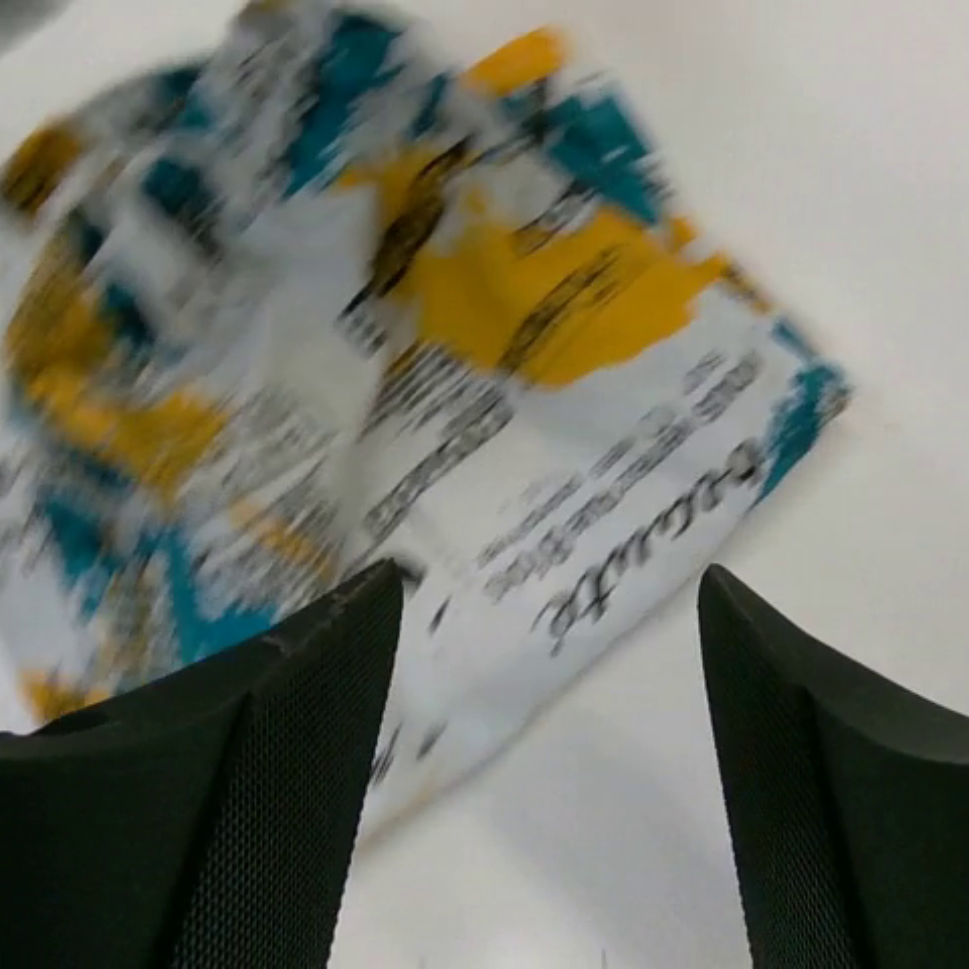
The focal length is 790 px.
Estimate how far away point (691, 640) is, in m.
0.329
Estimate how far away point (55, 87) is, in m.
0.323
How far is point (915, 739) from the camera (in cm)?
6.9
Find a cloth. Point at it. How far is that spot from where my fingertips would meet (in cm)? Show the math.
Where the fingertips would meet: at (544, 578), depth ≈ 14.9 cm
Cloth: at (352, 301), depth ≈ 29.8 cm
Forward = object depth − fingertip depth = 29.8 − 14.9 = 14.9 cm
Right of the fingertips ≈ -7.9 cm
Down from the fingertips ≈ -8.6 cm
Total distance = √(forward² + right² + down²) = √(14.9² + (-7.9)² + (-8.6)²) = 18.9 cm
